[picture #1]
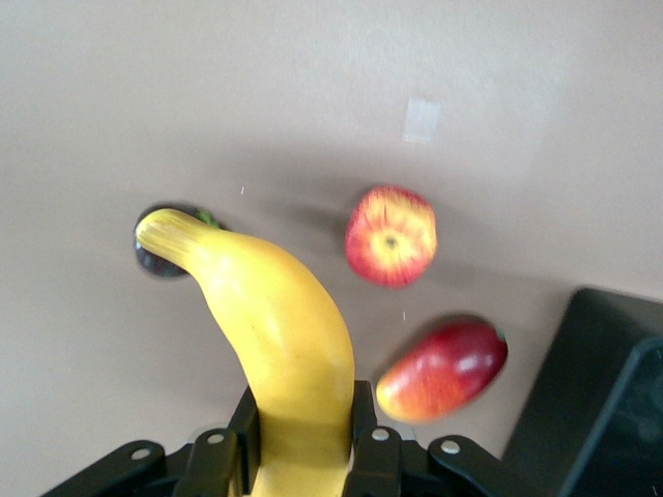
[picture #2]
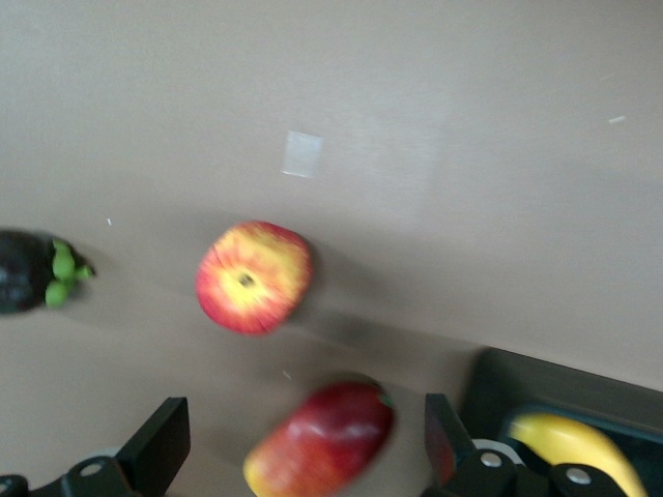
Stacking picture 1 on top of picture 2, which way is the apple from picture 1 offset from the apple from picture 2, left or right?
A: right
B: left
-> A
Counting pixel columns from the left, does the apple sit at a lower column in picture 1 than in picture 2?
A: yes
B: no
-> B
